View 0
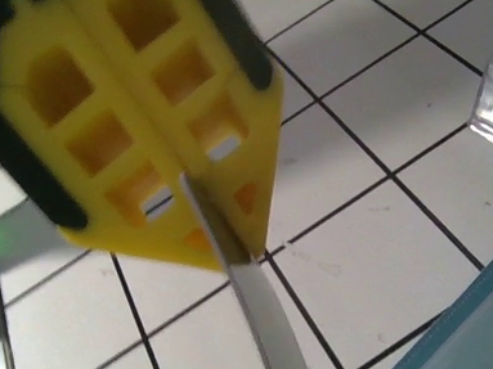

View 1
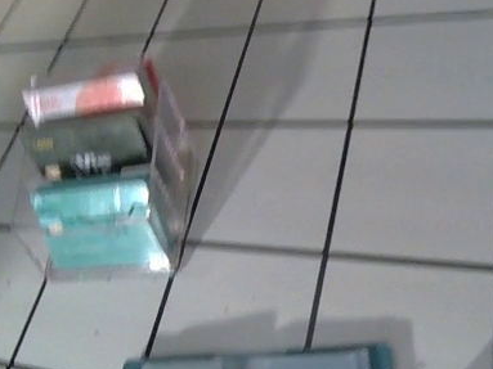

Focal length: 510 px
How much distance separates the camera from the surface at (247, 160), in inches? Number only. 14.4
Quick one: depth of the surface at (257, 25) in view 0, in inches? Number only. 19.7
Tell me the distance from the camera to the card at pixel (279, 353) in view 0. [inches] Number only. 3.6
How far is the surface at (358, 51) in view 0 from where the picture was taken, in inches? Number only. 16.7
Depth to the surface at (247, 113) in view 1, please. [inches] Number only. 15.4
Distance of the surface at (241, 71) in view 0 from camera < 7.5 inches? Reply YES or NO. YES.
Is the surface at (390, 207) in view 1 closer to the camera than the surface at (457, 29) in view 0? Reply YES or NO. YES.
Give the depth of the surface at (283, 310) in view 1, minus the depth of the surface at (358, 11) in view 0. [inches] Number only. -6.3
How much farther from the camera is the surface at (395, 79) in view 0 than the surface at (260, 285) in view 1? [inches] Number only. 3.2
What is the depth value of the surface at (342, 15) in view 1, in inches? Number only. 16.3
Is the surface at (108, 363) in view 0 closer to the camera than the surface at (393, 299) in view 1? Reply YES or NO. NO.
